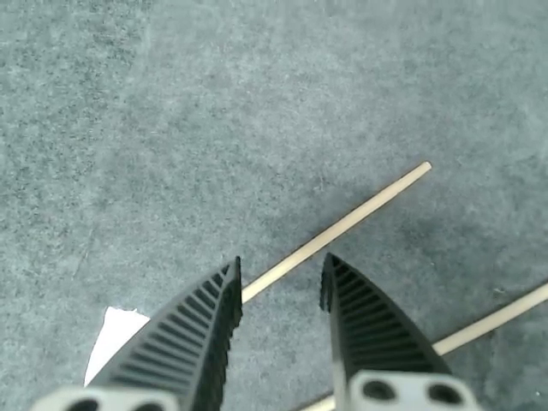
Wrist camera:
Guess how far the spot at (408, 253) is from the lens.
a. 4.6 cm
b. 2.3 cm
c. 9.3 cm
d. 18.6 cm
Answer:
d
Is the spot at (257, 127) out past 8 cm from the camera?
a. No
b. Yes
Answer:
b
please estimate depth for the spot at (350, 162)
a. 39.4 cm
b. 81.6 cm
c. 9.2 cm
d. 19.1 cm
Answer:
d
